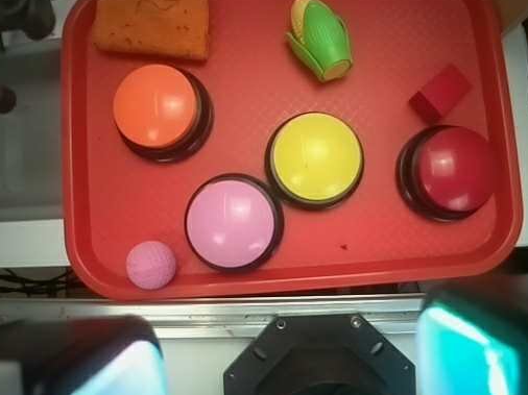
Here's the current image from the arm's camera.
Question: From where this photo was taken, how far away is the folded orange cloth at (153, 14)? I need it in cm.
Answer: about 28.8cm

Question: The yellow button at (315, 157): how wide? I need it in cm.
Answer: about 8.1cm

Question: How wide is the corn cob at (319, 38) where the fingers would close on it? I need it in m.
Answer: about 0.046m

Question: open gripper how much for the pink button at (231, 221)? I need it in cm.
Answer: about 7.9cm

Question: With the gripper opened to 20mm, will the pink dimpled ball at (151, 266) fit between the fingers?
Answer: no

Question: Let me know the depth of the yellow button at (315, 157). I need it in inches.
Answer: about 10.8in

